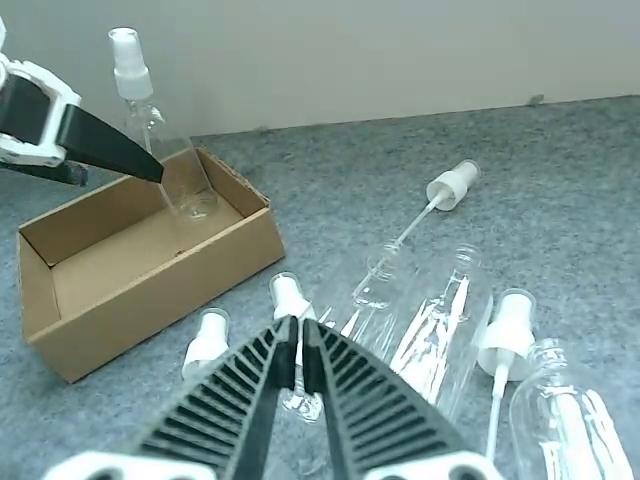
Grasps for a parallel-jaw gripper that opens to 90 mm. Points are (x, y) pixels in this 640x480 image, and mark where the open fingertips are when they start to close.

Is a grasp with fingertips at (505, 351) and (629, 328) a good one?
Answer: No

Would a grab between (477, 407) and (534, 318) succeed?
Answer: No

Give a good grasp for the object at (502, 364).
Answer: [[459, 343], [557, 377]]

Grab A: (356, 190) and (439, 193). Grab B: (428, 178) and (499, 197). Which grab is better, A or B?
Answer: B

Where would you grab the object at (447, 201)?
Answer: [[415, 194], [465, 216]]

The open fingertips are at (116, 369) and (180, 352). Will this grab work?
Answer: No

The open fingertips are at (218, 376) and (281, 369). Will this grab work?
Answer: No

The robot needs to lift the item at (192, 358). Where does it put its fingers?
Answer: [[184, 352], [250, 342]]

